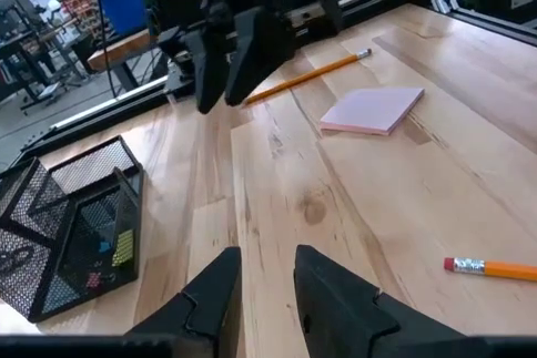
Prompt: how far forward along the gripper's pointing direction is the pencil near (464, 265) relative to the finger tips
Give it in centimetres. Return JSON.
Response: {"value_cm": 8.4}

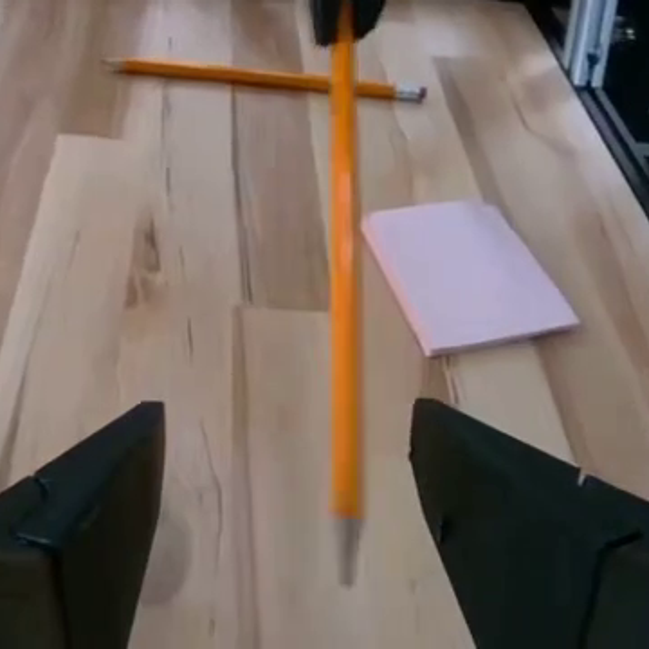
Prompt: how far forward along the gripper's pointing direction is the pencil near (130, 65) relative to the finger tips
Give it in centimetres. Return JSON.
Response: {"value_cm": 26.5}

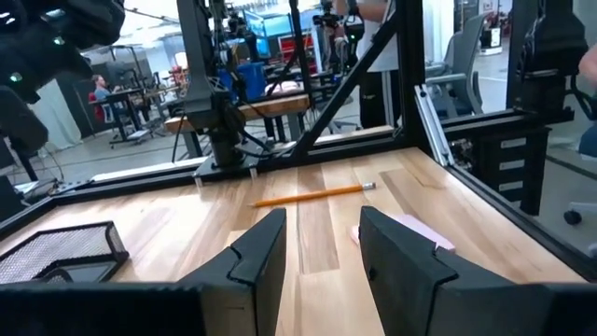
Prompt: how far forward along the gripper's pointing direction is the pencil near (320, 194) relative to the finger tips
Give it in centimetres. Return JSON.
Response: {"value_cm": 31.0}

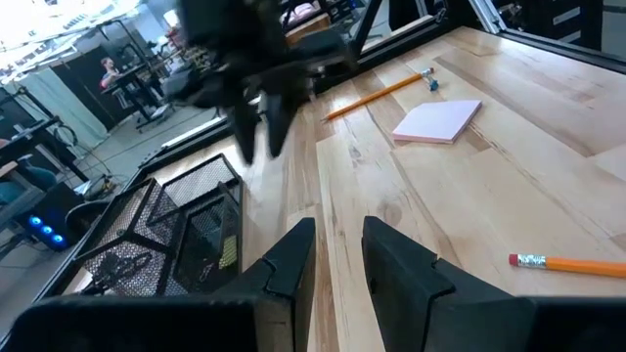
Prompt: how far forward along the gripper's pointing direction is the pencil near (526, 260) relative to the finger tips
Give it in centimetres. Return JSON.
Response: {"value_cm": 7.8}

